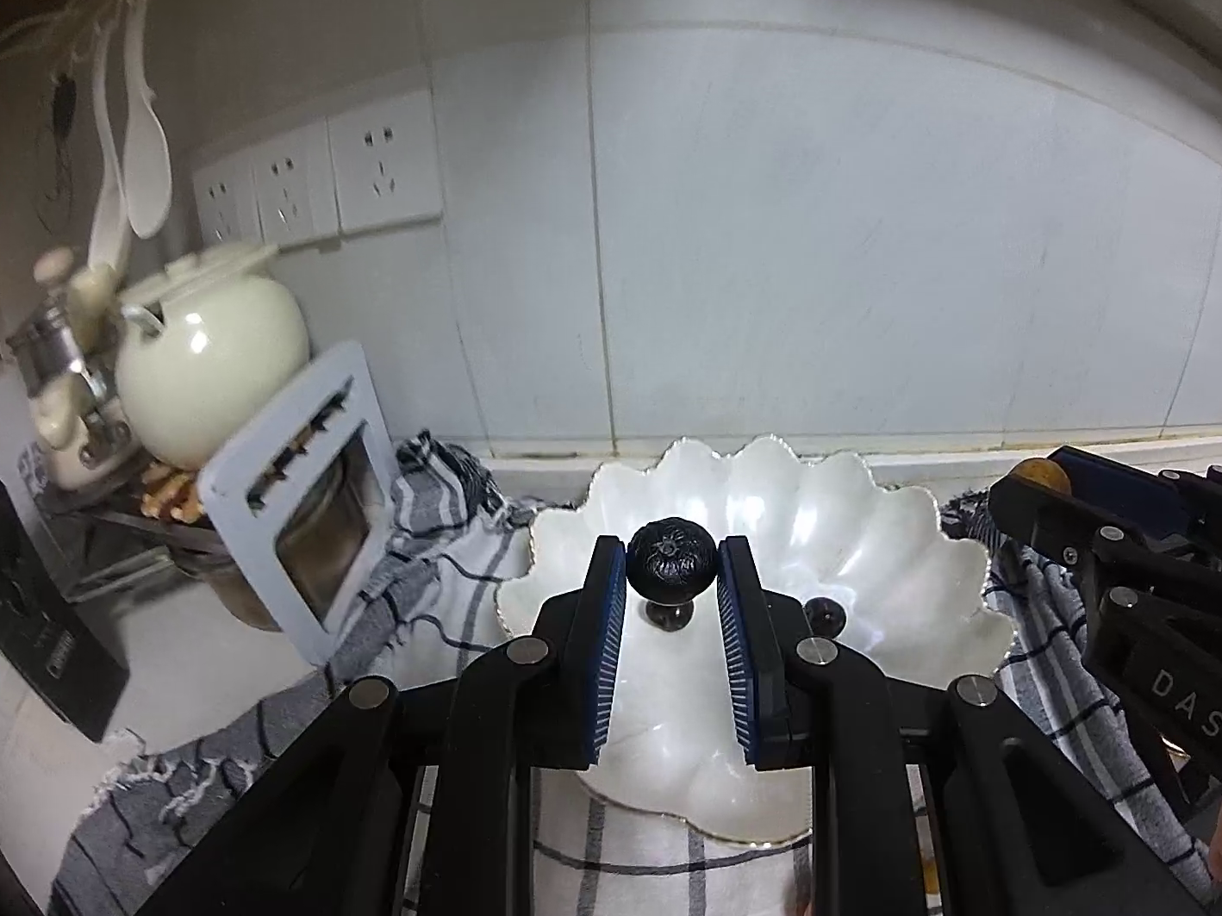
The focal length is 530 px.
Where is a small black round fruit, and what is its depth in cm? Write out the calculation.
Position in the image: (673, 559)
Endpoints: (671, 517), (671, 605)
Size in pixels = 605 − 517 = 88 px
Actual size ≈ 2.1 cm
Depth = focal length × actual size ÷ size in pixels = 530 × 2.1 ÷ 88 = 12.6 cm
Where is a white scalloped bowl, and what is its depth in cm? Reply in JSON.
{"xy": [893, 563], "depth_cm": 33.3}
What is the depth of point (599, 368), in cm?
38.4
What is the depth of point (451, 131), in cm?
29.3
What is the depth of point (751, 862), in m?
0.190
